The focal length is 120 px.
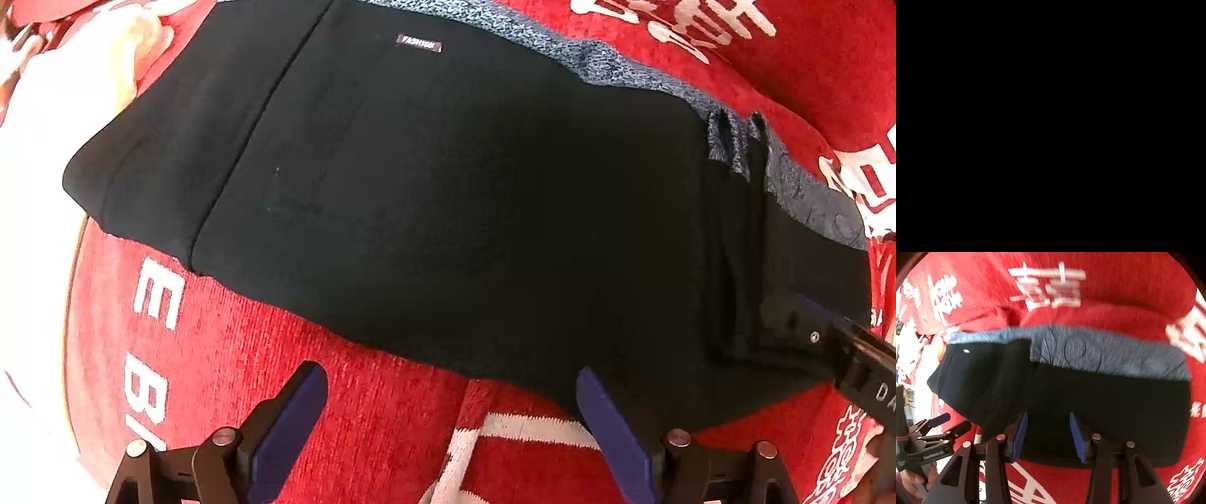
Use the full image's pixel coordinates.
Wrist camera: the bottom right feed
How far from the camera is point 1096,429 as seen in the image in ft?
0.442

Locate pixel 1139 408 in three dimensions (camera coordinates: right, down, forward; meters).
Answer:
(0.126, 0.033, 0.126)

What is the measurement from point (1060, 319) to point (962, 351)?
0.275 m

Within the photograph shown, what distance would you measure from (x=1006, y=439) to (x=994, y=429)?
11.1cm

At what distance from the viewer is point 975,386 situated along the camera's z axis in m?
0.214

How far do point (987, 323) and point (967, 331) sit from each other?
0.308 feet

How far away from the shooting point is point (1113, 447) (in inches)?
2.72

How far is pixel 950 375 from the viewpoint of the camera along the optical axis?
0.260 m

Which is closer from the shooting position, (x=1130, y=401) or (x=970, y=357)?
(x=1130, y=401)

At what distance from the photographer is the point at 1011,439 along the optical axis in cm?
7.9

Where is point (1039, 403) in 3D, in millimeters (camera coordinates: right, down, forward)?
(-12, 27, 164)

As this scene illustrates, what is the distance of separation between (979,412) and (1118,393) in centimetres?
23.5

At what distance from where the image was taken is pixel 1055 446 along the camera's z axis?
0.141 m

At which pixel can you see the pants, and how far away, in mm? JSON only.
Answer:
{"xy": [1109, 407], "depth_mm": 138}

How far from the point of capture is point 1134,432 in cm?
12.0

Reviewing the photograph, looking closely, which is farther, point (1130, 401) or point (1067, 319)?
point (1067, 319)

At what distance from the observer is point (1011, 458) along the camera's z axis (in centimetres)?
6.5

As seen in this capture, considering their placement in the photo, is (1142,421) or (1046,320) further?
(1046,320)
